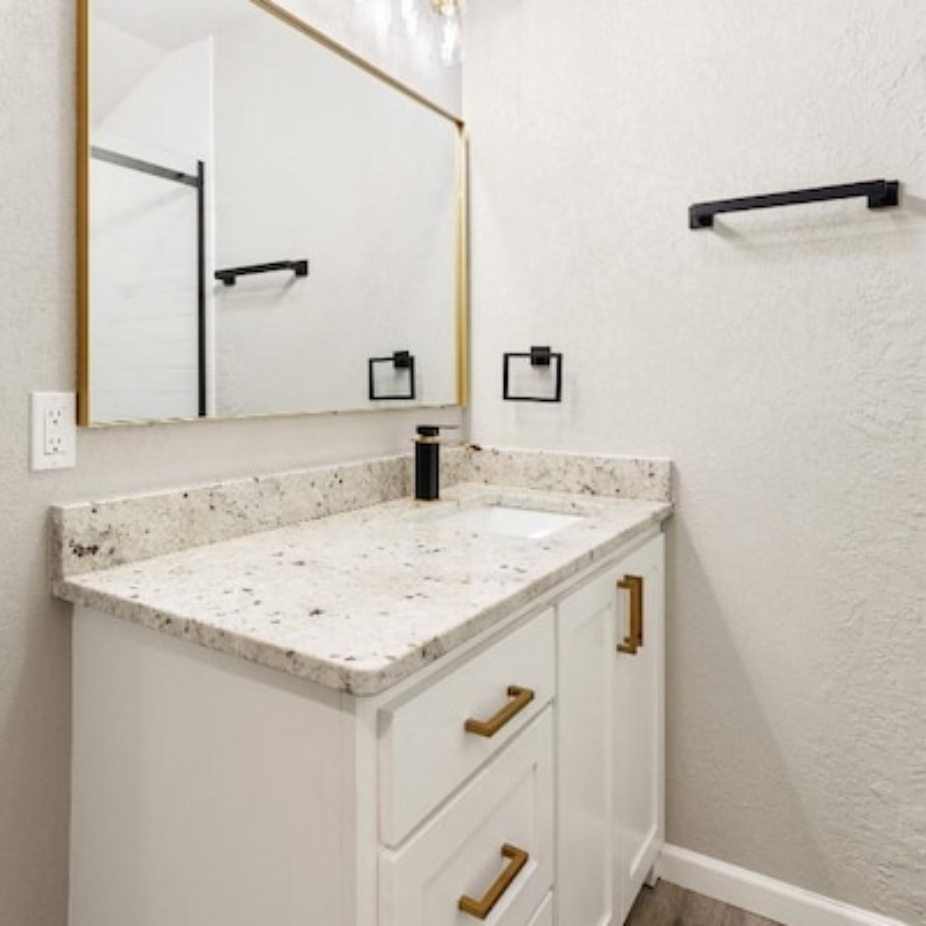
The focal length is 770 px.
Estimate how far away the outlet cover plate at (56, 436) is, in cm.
109.6
